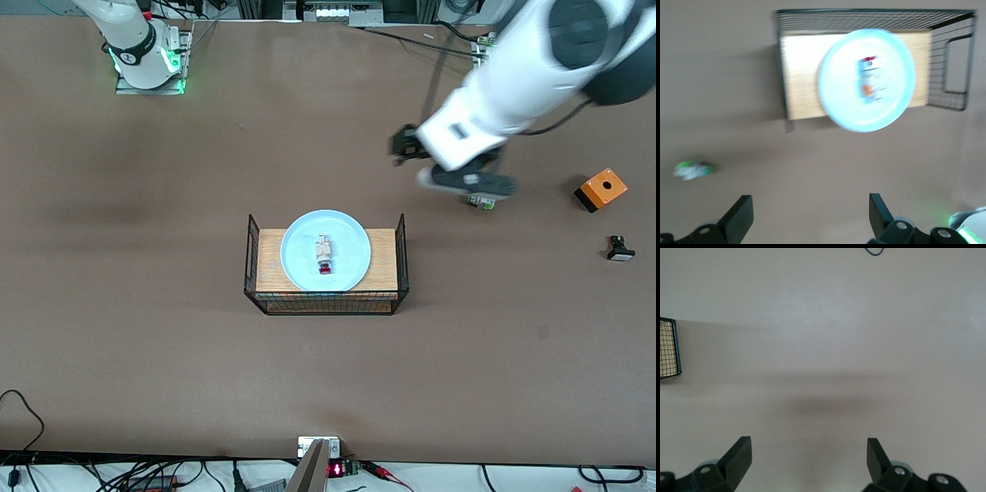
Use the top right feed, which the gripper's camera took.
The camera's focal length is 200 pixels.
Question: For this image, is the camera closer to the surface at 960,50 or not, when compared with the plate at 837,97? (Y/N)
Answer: N.

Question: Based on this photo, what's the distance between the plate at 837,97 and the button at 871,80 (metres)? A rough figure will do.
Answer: 0.07 metres.

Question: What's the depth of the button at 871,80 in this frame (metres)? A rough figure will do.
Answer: 0.35 metres.

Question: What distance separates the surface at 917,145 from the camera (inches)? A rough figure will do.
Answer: 25 inches.

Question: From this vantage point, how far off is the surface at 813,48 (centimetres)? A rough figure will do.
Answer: 34 centimetres.

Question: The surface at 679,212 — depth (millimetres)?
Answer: 521 millimetres.

